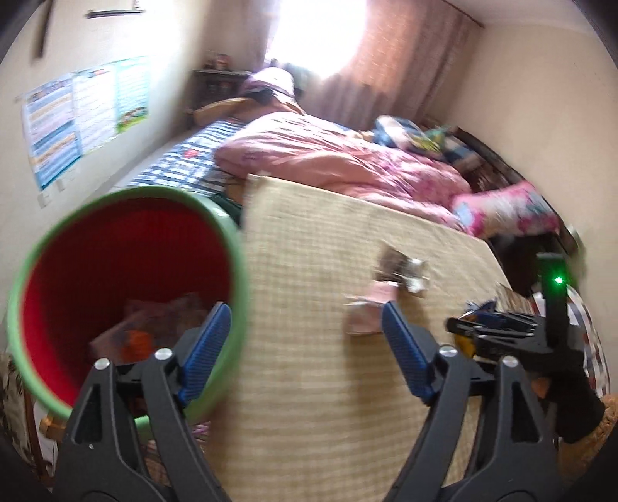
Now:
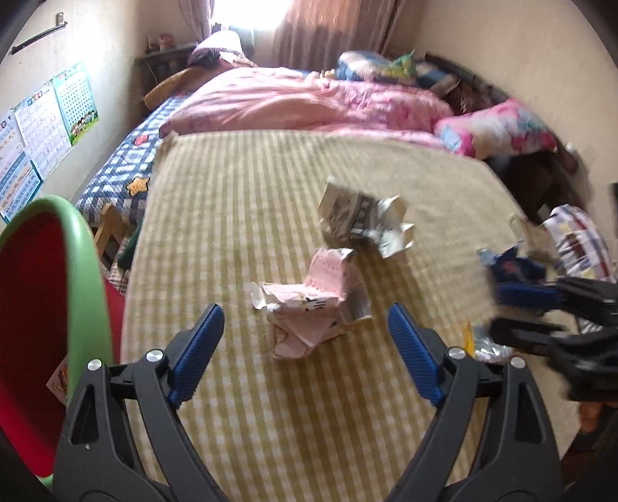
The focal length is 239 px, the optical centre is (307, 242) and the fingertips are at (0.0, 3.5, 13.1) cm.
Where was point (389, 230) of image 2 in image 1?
[415, 278]
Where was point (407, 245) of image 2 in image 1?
[425, 288]
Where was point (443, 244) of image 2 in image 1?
[444, 295]
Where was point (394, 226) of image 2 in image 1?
[417, 276]
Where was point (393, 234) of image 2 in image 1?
[416, 280]
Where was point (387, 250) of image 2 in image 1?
[412, 288]
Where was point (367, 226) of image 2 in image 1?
[402, 273]
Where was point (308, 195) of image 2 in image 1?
[367, 249]
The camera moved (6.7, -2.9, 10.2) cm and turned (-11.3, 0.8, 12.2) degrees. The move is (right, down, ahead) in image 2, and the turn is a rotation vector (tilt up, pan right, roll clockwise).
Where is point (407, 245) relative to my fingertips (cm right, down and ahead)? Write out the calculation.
Match in image 1: (425, 288)
Lens distortion: too large to triangulate
Depth by eye ≈ 17.4 cm
Right of the camera ≈ 7.8 cm
Down from the camera ≈ 0.2 cm
From the fingertips = (right, down, depth) - fingertips = (7.8, 0.2, 17.4) - (0.0, 3.5, 13.1) = (7.8, -3.3, 4.3) cm
Is that point where the fingertips would close? no
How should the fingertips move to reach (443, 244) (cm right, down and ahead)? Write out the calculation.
Match in image 1: (444, 295)
Lens distortion: too large to triangulate
Depth by eye ≈ 20.6 cm
Right of the camera ≈ 13.3 cm
Down from the camera ≈ 0.2 cm
From the fingertips = (right, down, depth) - fingertips = (13.3, 0.2, 20.6) - (0.0, 3.5, 13.1) = (13.3, -3.3, 7.5) cm
Is that point where the fingertips would close? no
